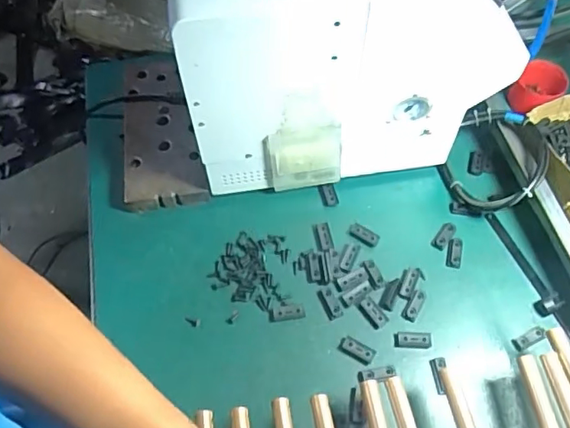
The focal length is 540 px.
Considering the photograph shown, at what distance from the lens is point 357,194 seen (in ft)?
2.245

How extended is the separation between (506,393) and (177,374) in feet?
1.119

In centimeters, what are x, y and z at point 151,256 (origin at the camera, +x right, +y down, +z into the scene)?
(-16.0, 5.1, 65.2)

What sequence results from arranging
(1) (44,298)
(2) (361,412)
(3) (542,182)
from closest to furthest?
(1) (44,298), (2) (361,412), (3) (542,182)

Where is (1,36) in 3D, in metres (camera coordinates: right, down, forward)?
(-1.043, -0.655, 1.982)

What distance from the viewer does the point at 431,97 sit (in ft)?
1.880

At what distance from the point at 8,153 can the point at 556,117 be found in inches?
68.33

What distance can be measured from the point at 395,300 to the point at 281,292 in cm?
13.0

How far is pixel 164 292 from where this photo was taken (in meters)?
0.625

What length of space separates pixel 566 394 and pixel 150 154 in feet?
1.772

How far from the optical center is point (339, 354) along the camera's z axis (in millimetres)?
580

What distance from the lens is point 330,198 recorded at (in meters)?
0.680

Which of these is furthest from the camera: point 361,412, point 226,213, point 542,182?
point 226,213

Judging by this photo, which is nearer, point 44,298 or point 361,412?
point 44,298

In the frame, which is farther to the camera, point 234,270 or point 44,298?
point 234,270

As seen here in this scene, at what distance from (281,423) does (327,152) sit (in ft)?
0.945

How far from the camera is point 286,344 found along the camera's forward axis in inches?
23.19

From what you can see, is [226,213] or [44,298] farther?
[226,213]

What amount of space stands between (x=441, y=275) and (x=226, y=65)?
34.0 cm

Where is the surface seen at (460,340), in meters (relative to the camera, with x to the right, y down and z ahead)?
(0.191, 0.137, 0.588)

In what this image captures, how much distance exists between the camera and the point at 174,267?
64.5cm

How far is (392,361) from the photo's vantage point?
576 millimetres

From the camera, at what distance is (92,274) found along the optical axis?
0.637 metres
